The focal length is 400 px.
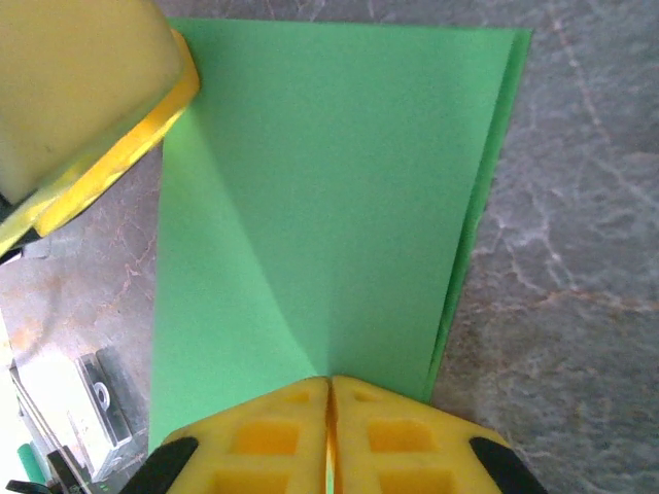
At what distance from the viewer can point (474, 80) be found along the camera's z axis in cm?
5.7

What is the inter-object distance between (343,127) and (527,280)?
0.041 meters

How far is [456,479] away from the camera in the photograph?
55 mm

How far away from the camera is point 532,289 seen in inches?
2.28

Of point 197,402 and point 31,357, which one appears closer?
point 197,402

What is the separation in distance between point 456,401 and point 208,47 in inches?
3.70

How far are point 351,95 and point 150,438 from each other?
0.637 ft

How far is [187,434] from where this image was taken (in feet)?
0.213

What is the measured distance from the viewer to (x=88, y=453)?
0.255m

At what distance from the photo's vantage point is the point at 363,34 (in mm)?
67

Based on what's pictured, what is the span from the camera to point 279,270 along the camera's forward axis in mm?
96

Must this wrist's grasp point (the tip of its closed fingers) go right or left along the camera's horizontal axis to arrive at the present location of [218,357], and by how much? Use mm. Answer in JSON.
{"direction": "left", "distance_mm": 36}

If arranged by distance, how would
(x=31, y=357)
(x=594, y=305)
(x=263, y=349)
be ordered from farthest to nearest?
1. (x=31, y=357)
2. (x=263, y=349)
3. (x=594, y=305)

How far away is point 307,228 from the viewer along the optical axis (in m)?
0.086

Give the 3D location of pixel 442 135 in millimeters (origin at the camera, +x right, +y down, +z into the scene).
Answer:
(17, -17, 62)

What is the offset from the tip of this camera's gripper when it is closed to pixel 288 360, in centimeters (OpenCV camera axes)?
(-1.2, -0.6, 0.7)

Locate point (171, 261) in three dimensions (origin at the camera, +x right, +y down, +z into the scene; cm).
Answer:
(-5.4, 0.6, 13.4)

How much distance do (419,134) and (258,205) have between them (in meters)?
0.045

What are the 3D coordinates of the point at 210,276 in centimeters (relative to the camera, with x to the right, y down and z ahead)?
(-3.6, 1.0, 11.8)

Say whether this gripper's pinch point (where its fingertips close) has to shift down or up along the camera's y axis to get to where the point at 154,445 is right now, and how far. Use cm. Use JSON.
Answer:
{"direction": "down", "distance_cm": 6.1}

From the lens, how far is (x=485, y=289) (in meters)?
0.063

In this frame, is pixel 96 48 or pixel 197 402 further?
pixel 197 402

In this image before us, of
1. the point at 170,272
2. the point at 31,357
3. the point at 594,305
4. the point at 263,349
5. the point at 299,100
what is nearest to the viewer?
the point at 594,305

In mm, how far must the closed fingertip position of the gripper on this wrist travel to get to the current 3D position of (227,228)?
50

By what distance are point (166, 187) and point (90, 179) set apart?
26 millimetres

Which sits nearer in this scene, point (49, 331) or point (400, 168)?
point (400, 168)
